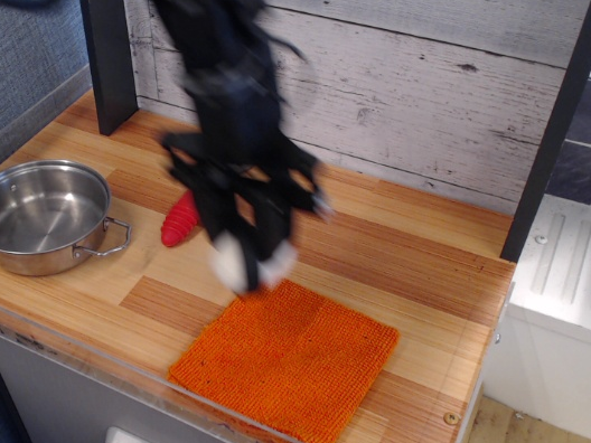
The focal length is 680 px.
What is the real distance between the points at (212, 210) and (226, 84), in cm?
8.9
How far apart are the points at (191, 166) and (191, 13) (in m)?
0.10
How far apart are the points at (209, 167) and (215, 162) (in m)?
0.03
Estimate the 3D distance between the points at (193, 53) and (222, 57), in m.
0.01
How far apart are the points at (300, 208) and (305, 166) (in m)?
0.03
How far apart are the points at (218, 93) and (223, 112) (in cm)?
1.5
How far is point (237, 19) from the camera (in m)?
0.32
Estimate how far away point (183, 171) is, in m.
0.40
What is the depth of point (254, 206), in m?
0.37
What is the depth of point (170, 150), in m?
0.40
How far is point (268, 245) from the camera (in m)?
0.38
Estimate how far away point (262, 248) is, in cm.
38.6
